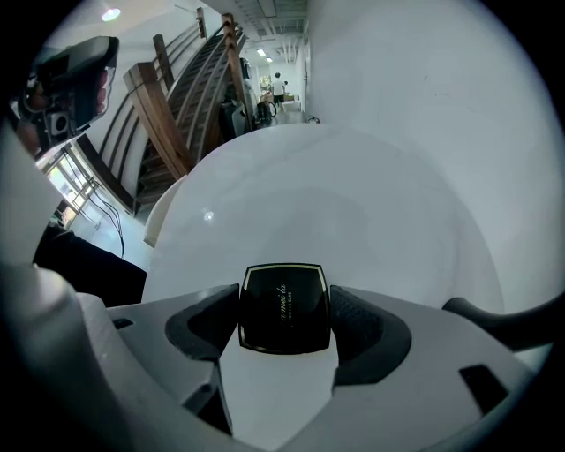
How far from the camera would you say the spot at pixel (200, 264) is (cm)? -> 13.2 centimeters
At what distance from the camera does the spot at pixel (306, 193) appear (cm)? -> 17.9 centimeters
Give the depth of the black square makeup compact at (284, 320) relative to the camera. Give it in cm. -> 8.6 centimeters
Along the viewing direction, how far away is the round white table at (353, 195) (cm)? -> 16.9 centimeters
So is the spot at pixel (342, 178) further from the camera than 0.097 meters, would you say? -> Yes
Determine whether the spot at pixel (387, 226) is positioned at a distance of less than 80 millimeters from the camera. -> No
